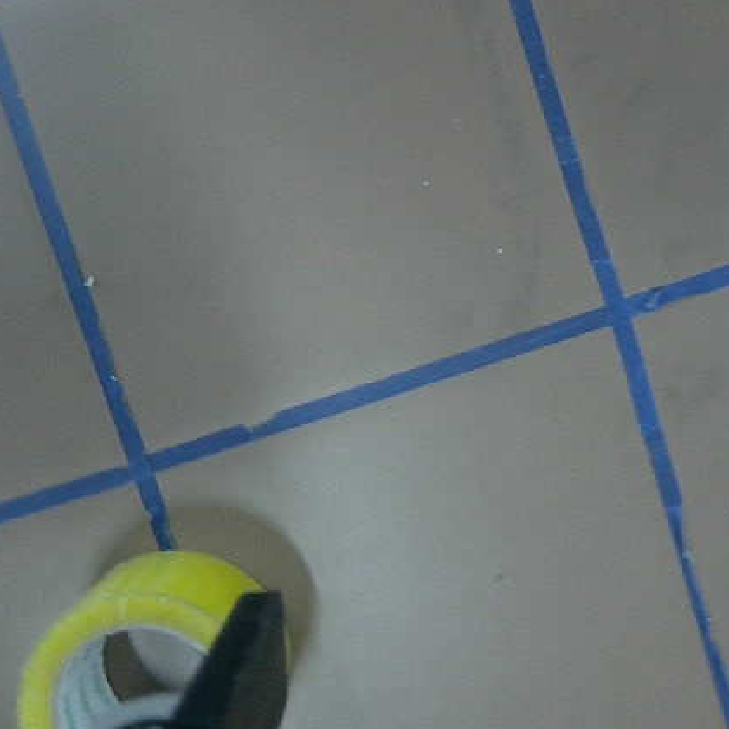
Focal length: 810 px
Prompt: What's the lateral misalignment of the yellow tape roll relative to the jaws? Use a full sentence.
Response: Lining my fingers up with the yellow tape roll takes a sideways move of 0.138 m left.

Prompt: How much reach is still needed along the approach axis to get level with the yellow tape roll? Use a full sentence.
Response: In the pointing direction, the distance still to close between the jaws and the yellow tape roll is 0.189 m.

